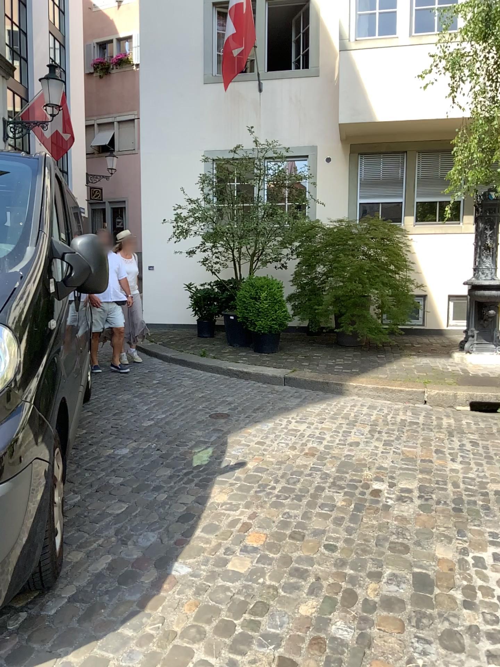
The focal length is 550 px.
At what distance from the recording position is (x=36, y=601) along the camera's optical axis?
85.3 inches

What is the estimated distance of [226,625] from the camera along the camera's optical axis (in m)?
2.03

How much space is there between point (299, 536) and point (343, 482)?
2.51 feet

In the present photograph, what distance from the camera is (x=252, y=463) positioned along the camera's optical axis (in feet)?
12.1

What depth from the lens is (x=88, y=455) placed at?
12.3 feet

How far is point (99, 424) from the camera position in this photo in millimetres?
4453

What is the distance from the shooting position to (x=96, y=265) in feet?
8.55

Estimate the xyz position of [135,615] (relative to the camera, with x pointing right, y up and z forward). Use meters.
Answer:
(-0.44, -1.07, 2.09)

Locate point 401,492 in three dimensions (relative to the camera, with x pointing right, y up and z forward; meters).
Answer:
(0.88, -0.95, 3.26)

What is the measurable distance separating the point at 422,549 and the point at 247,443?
176 centimetres

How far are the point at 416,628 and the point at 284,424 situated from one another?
8.83 ft

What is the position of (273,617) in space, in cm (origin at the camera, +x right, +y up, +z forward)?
(8, -108, 208)

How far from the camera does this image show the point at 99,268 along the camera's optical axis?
8.63ft

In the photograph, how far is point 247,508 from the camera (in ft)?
9.87

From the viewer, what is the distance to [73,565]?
2.42 m

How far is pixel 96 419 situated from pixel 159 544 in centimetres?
217

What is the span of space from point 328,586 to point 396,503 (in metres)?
0.96
